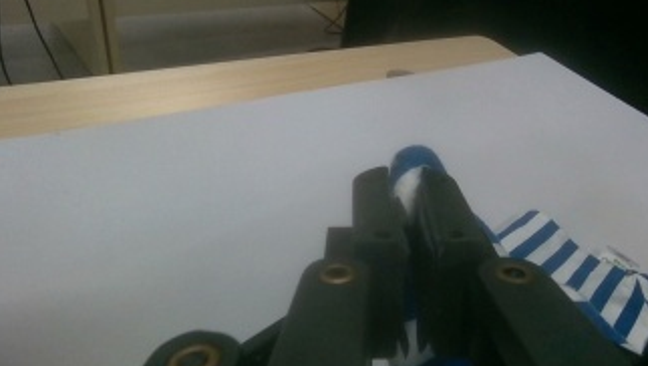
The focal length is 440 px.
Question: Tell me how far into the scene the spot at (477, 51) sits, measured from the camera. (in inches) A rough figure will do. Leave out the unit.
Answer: 25

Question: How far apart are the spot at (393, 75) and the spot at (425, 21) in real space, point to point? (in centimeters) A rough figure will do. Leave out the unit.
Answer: 108

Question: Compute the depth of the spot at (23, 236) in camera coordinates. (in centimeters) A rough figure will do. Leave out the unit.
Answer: 24

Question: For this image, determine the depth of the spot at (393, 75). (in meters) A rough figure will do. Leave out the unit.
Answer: 0.51

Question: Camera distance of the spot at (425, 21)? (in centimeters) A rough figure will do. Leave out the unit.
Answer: 147

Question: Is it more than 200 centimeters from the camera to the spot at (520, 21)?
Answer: no

